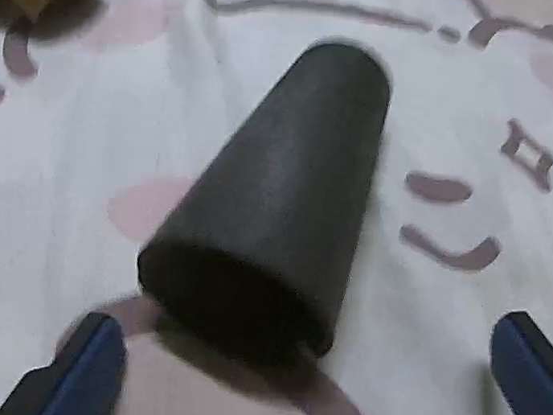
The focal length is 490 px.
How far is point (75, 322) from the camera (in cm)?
11.6
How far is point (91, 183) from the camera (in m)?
0.143
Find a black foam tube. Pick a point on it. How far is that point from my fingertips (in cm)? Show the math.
Where the fingertips would meet: at (302, 312), depth ≈ 13.1 cm
Black foam tube: at (292, 269), depth ≈ 9.5 cm
Forward = object depth - fingertip depth = 9.5 - 13.1 = -3.6 cm
Right of the fingertips ≈ -0.2 cm
Down from the fingertips ≈ -1.8 cm
Distance = sqrt(forward^2 + right^2 + down^2) = sqrt((-3.6)^2 + (-0.2)^2 + (-1.8)^2) = 4.0 cm
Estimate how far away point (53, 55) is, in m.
0.177
